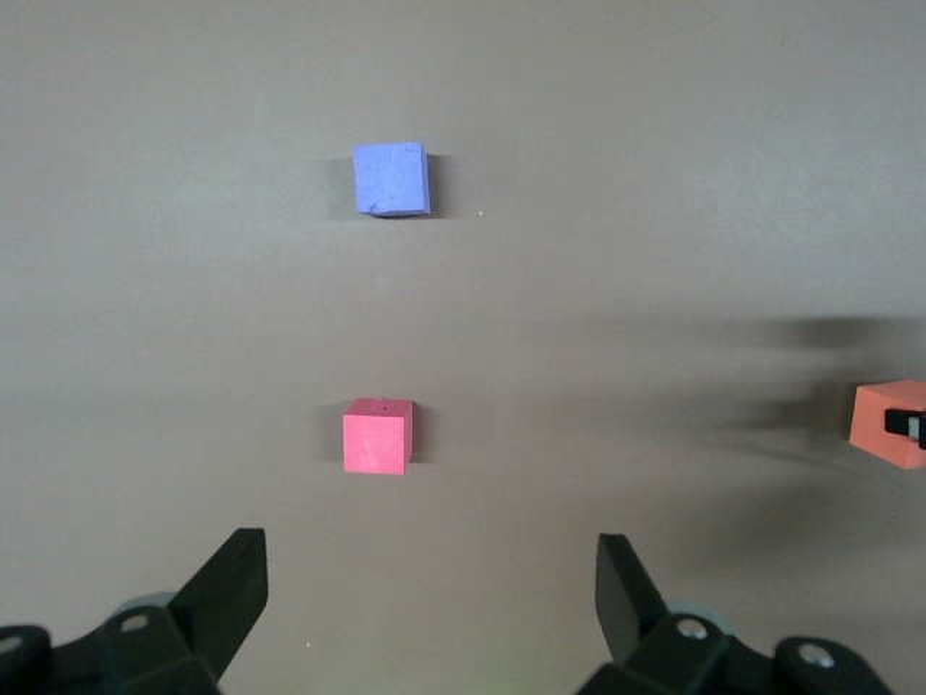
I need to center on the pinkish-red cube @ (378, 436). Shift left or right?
Left, as far as I can tell.
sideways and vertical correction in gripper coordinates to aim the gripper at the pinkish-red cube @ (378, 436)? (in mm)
You'd move 77 millimeters left and 52 millimeters down.
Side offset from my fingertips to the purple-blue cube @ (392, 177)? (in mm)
Close to 57 millimeters left.
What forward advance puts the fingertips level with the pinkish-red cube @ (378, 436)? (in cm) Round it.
Around 38 centimeters to go.
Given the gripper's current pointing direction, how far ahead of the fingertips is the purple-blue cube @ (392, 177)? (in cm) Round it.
35 centimeters forward.
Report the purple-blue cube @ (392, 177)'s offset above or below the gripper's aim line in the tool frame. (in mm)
Move 189 millimeters up.
